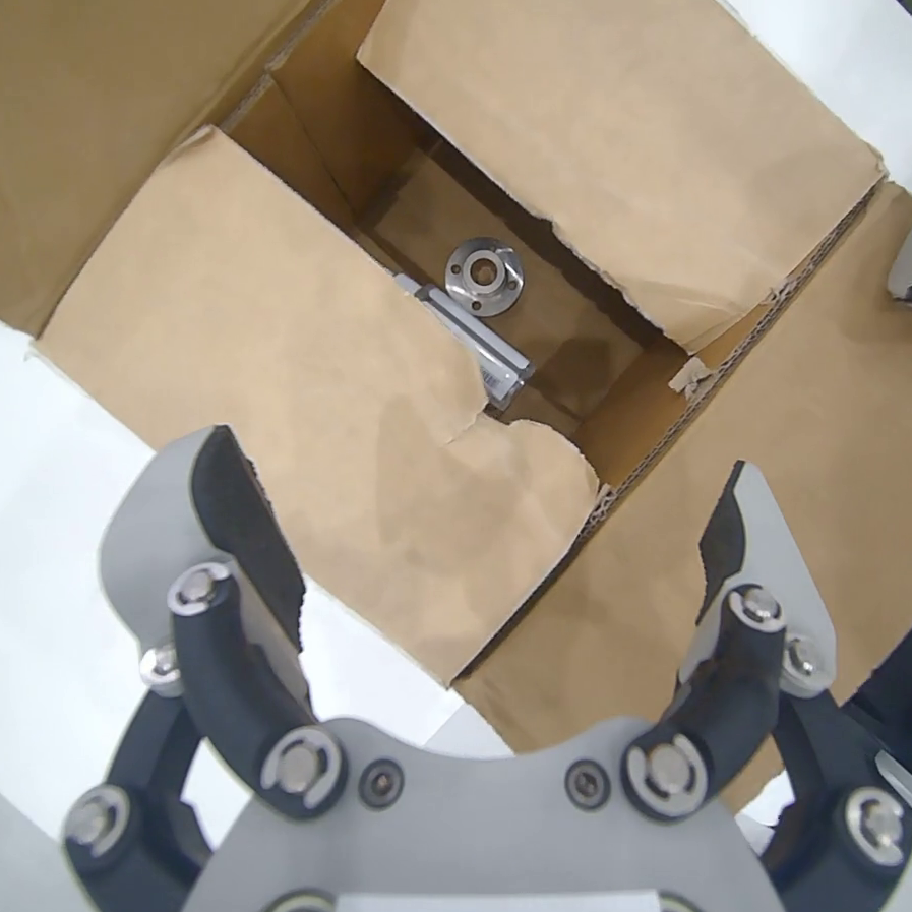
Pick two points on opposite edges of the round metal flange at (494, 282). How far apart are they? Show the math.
Physical size ≈ 5.9 cm
Opposite edges: (453, 252), (518, 300)
Apparent size = √((518 − 453)² + (300 − 252)²) = 81 px
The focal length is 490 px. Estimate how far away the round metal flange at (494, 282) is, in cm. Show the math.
Depth = focal length × physical size / apparent size = 490 × 5.9 / 81 = 35.7 cm
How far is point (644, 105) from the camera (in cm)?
21.1
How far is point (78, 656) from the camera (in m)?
0.36
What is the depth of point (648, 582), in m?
0.20
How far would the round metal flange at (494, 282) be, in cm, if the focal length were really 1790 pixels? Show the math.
Depth = focal length × physical size / apparent size = 1790 × 5.9 / 81 = 130.4 cm
